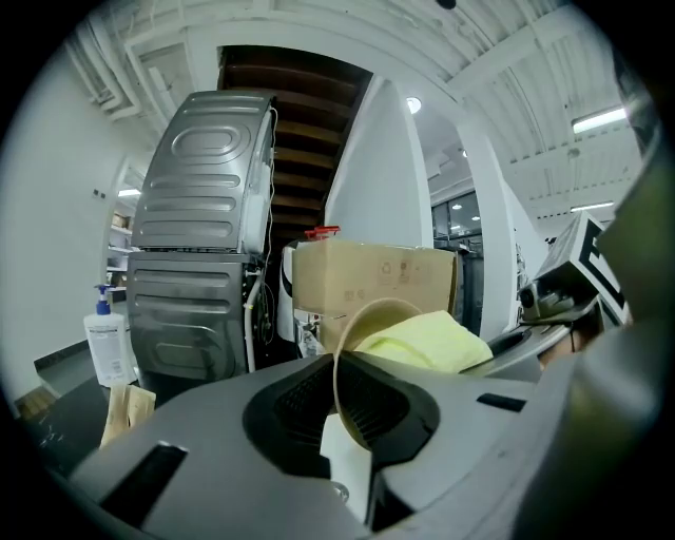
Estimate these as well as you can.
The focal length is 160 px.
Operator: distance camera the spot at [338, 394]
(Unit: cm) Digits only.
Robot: 9.8
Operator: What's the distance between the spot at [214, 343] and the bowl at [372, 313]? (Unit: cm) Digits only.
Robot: 60.3
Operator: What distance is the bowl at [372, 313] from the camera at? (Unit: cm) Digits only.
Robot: 13.0
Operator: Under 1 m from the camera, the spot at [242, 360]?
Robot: Yep
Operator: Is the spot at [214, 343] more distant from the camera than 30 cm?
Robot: Yep
